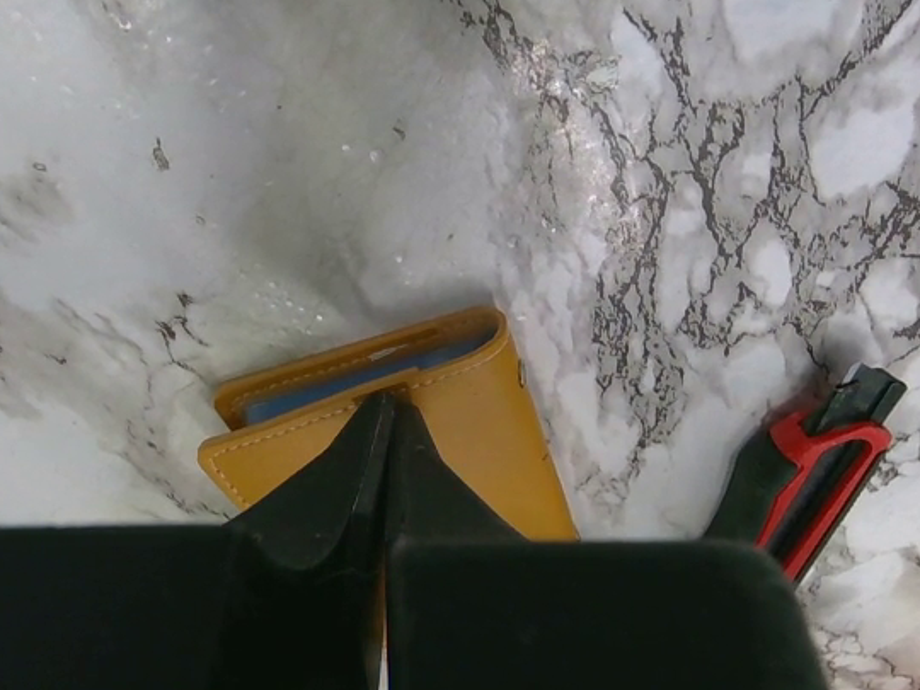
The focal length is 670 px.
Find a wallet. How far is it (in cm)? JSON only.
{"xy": [455, 365], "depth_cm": 14.5}
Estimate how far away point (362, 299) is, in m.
0.15
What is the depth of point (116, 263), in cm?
13.7
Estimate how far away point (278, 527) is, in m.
0.08
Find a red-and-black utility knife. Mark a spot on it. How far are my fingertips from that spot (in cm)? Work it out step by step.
Where the fingertips would meet: pixel (388, 419), depth ~ 14.9 cm
Red-and-black utility knife: pixel (799, 472), depth ~ 17.9 cm
Ahead = object depth - fingertip depth = 17.9 - 14.9 = 3.0 cm
Right of the fingertips ~ 11.0 cm
Down from the fingertips ~ 1.9 cm
Total distance = sqrt(ahead**2 + right**2 + down**2) = sqrt(3.0**2 + 11.0**2 + 1.9**2) = 11.6 cm
